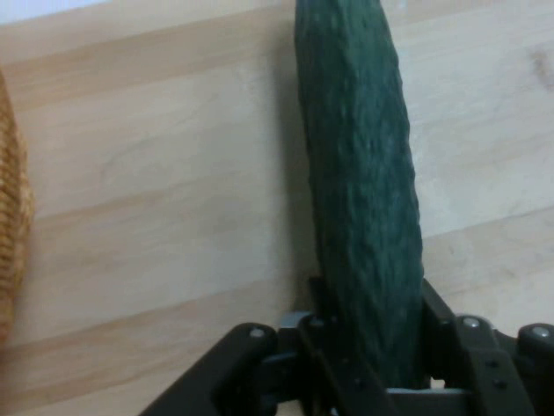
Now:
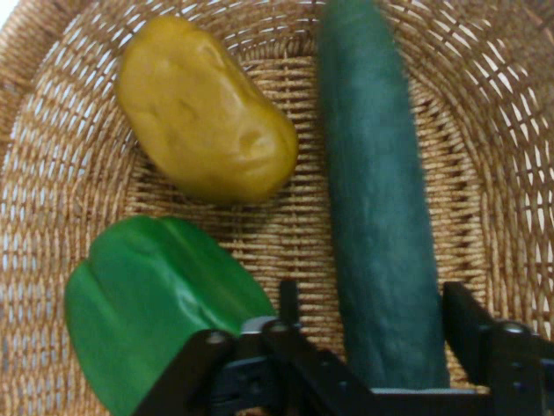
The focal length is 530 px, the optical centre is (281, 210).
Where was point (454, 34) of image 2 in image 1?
out of view
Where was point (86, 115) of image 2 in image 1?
out of view
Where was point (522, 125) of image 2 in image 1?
out of view
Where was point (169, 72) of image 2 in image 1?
out of view
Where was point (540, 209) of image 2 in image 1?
out of view
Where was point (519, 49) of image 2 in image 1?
out of view
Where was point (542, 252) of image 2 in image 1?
out of view
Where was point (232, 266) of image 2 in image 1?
out of view
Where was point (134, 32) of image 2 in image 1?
out of view
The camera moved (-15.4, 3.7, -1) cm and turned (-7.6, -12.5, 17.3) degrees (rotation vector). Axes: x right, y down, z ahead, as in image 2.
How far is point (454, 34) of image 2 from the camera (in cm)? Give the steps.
In image 1: out of view, so can't triangulate
Depth by eye ~ 22.2 cm
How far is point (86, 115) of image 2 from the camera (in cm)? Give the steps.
In image 1: out of view, so can't triangulate
Depth by eye ~ 26.2 cm
